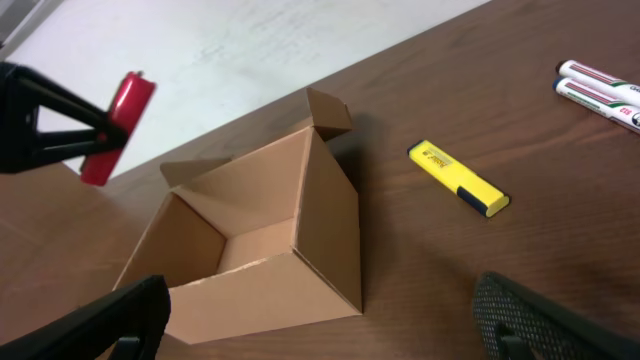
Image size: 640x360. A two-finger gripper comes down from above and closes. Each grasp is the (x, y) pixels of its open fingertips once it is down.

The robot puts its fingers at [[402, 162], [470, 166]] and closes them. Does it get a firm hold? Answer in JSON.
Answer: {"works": false, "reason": "slips"}

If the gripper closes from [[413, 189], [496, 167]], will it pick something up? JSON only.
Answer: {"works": true}

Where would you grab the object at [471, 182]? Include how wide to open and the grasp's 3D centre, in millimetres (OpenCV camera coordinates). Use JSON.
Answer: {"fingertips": [[430, 191], [470, 162]], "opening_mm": 45, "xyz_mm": [122, -1, 297]}

